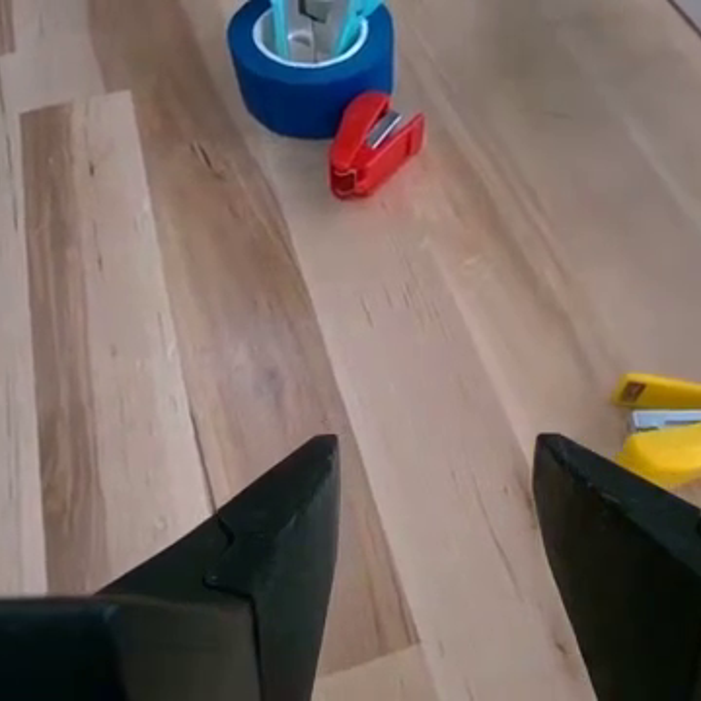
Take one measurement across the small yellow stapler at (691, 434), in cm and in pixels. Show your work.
Actual size ≈ 2.7 cm
Endpoints: (683, 483), (700, 385)
Apparent size = √((700 - 683)² + (483 - 385)²) = 99 px
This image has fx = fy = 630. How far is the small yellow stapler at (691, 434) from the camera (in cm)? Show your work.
Depth = focal length · actual size / apparent size = 630 · 2.7 / 99 = 17.2 cm
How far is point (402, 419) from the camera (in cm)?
18.3
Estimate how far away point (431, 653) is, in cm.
15.3
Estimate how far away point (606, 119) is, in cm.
24.1
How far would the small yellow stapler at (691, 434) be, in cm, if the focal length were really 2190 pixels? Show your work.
Depth = focal length · actual size / apparent size = 2190 · 2.7 / 99 = 59.7 cm
